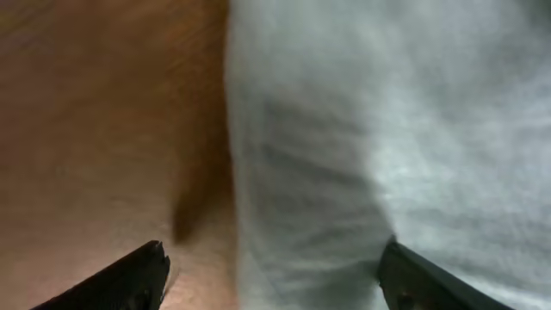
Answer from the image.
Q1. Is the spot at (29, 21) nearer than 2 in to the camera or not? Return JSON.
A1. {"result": false}

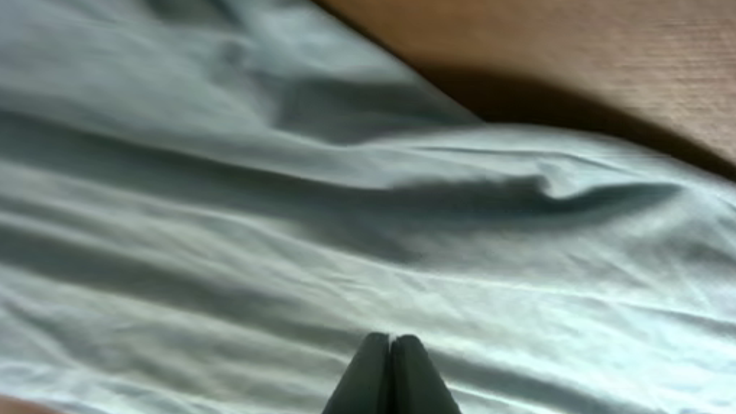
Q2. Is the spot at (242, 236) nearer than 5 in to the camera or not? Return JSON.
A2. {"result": false}

